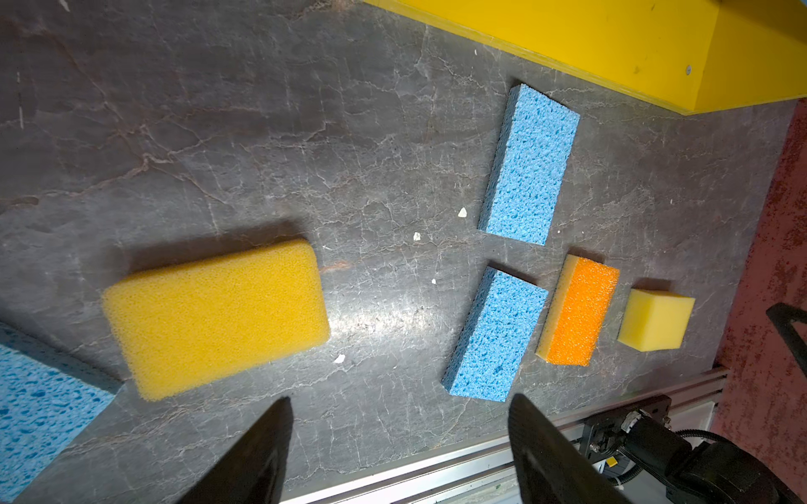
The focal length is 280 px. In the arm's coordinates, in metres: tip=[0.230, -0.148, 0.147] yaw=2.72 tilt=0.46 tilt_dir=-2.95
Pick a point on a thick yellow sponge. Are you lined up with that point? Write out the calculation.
Thick yellow sponge: pixel (211, 317)
Spot straight below the gripper: (329, 283)
Error right in the picture: about -0.074 m
Error up in the picture: about -0.003 m
Picture right, in the arm's axes = (cos(yaw), sin(yaw)) = (cos(2.72), sin(2.72)) = (-0.912, 0.409)
Picture up, in the arm's axes = (-sin(yaw), cos(yaw)) = (-0.409, -0.912)
Move = error right * picture right + error up * picture up = -0.074 * (-0.912, 0.409) + (-0.003) * (-0.409, -0.912) = (0.069, -0.028) m
Goal = tip + move = (0.230, -0.148) + (0.069, -0.028) = (0.299, -0.176) m
Distance to move = sqrt(0.069^2 + (-0.028)^2) = 0.074 m
Lined up (within 0.02 m)? 0.074 >= 0.02, so no
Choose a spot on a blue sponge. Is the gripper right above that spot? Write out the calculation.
Blue sponge: pixel (539, 127)
Spot straight below the gripper: (329, 283)
Error right in the picture: about 0.185 m
Error up in the picture: about 0.117 m
Picture right, in the arm's axes = (cos(yaw), sin(yaw)) = (cos(2.72), sin(2.72)) = (-0.912, 0.409)
Picture up, in the arm's axes = (-sin(yaw), cos(yaw)) = (-0.409, -0.912)
Move = error right * picture right + error up * picture up = 0.185 * (-0.912, 0.409) + 0.117 * (-0.409, -0.912) = (-0.217, -0.031) m
Goal = tip + move = (0.230, -0.148) + (-0.217, -0.031) = (0.013, -0.179) m
Distance to move = sqrt((-0.217)^2 + (-0.031)^2) = 0.219 m
Lined up (within 0.02 m)? 0.219 >= 0.02, so no
